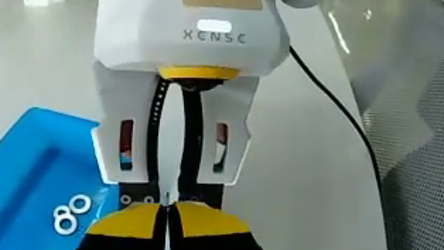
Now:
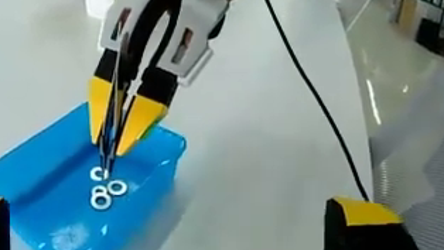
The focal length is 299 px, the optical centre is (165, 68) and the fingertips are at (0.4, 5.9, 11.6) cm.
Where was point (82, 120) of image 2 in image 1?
[32, 130]
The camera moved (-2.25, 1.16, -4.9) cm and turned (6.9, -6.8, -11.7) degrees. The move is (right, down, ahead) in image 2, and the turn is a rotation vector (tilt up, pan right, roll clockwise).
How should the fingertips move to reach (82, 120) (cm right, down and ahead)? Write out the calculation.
Same point in image 1: (32, 130)
Lens distortion: too large to triangulate
Estimated depth ~ 31.2 cm
Right of the camera ~ -9.0 cm
Down from the camera ~ 5.7 cm
Offset = (right, down, depth) - fingertips = (-9.0, 5.7, 31.2) - (0.4, 5.9, 11.6) = (-9.4, -0.2, 19.6) cm
If I closed now, would that point be between the fingertips? no
